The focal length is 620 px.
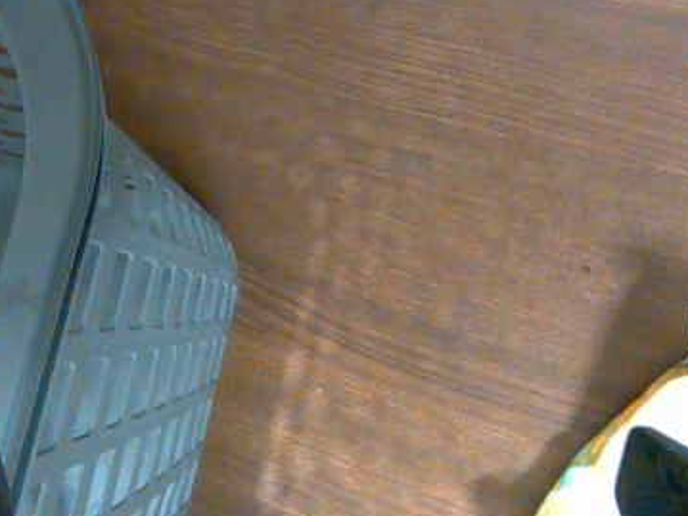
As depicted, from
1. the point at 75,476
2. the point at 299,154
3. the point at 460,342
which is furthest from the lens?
the point at 299,154

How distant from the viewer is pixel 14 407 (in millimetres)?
145

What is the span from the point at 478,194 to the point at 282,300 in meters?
0.144

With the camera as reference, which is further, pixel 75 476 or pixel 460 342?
pixel 460 342

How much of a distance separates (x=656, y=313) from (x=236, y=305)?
261mm

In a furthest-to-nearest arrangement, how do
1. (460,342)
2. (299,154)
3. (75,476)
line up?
(299,154)
(460,342)
(75,476)

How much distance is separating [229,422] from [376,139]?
0.212 metres

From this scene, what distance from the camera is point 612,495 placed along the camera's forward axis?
35.0 centimetres

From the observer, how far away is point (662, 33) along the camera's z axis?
0.396m

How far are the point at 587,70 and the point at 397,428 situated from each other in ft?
0.844

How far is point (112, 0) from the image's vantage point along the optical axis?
46.0cm

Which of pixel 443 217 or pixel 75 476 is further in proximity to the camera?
pixel 443 217

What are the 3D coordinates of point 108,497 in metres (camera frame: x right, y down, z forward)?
(-0.095, 0.096, 0.247)

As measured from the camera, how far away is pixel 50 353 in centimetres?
15.0

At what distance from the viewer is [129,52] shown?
1.482 feet

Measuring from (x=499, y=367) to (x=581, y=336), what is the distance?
0.052 meters

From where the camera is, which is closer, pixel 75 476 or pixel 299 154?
pixel 75 476

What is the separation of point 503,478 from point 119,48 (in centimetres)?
39.7

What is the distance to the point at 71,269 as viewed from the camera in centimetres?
15.2

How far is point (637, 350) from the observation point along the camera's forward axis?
1.237 ft

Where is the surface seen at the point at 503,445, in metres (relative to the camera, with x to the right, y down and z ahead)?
(0.096, 0.114, 0.382)

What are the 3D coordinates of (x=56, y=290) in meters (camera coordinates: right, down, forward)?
(-0.071, 0.008, 0.150)

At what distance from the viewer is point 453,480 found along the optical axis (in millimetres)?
384
